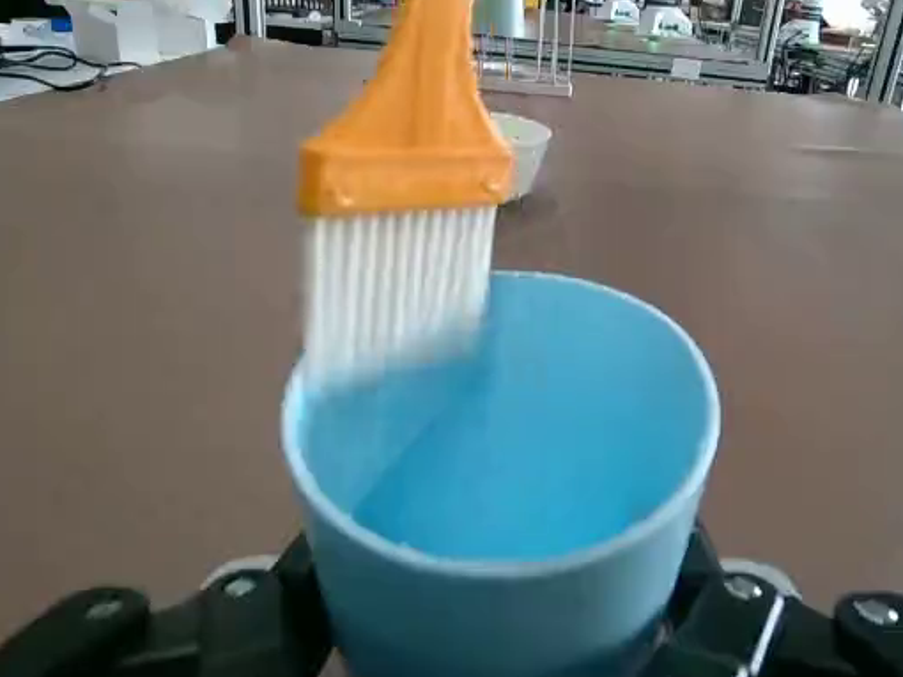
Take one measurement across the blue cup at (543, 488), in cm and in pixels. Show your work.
Real span ≈ 5.5 cm
Edge pixels: (298, 488), (702, 488)
Span in pixels = 702 - 298 = 404 px
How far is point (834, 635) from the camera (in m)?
0.10
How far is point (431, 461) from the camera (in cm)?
14.8
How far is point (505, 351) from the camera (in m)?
0.14
